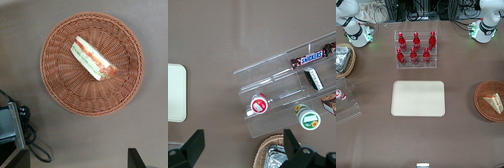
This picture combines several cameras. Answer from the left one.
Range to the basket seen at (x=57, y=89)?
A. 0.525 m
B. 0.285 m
A.
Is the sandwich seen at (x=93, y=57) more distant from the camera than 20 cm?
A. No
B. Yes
B.
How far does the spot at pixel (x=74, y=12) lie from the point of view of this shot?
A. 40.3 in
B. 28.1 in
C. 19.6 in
C.
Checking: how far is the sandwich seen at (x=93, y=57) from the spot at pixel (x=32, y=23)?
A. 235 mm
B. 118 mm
A.
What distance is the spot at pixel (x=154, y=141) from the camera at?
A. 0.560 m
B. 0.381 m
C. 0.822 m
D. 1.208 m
A.
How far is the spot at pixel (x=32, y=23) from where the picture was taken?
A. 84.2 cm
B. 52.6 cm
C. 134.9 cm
B.
